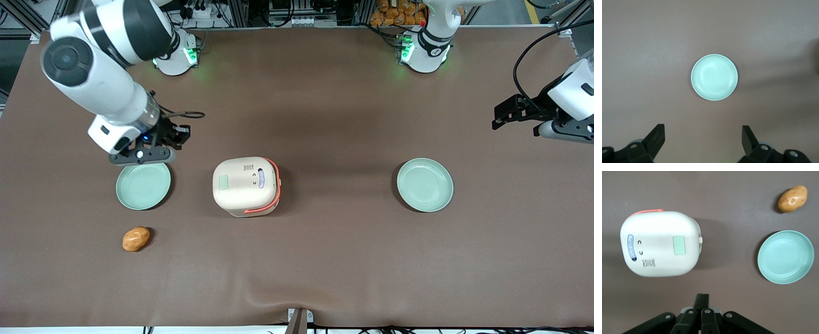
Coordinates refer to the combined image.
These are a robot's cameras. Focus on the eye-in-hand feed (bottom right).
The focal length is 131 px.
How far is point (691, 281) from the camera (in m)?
0.515
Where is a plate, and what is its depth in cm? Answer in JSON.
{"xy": [785, 257], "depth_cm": 47.9}
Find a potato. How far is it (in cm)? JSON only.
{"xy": [792, 199], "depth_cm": 39.9}
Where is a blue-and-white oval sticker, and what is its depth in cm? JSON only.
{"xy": [631, 247], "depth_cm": 30.7}
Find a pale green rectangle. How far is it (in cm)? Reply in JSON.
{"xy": [679, 245], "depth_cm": 30.5}
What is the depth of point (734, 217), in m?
0.464
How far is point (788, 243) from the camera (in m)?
0.468
